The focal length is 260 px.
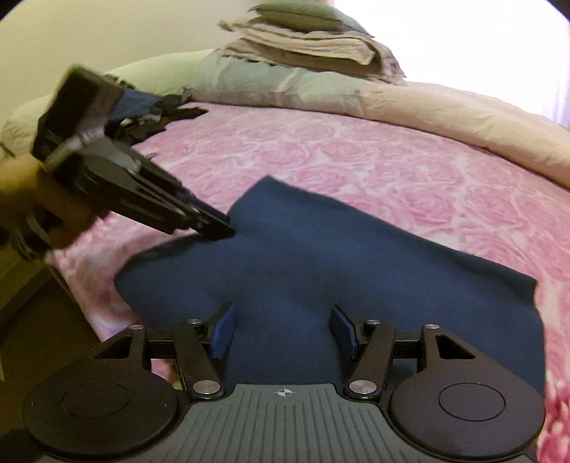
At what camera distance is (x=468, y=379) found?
0.051 metres

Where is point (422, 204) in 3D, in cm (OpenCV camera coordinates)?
(18.8, -5.7, 31.7)

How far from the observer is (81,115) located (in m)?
0.135

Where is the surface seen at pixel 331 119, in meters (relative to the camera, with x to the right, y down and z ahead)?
(0.144, -0.356, 0.674)

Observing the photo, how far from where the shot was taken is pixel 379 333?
85 millimetres

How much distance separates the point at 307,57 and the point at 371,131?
0.509m

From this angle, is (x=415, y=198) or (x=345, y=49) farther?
(x=345, y=49)

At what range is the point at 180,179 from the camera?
42.5cm

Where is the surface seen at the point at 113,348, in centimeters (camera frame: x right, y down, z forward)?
(-5.5, 3.3, 7.1)

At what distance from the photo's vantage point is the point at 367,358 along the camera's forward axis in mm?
71

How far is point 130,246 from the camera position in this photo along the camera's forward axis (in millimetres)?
298

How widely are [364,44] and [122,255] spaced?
38.77 inches

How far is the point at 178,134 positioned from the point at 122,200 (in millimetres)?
615

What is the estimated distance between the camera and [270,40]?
85.5 centimetres

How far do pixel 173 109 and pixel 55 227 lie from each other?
90.6 centimetres

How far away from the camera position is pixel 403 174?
390mm

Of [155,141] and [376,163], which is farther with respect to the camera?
[155,141]

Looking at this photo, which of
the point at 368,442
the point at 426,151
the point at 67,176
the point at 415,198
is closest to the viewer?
the point at 368,442

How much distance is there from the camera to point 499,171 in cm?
40.7

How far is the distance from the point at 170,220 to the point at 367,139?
489 millimetres

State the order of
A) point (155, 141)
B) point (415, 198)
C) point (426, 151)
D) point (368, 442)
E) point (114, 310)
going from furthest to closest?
1. point (155, 141)
2. point (426, 151)
3. point (415, 198)
4. point (114, 310)
5. point (368, 442)

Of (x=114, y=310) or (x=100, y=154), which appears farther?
(x=114, y=310)

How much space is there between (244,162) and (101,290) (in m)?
0.313
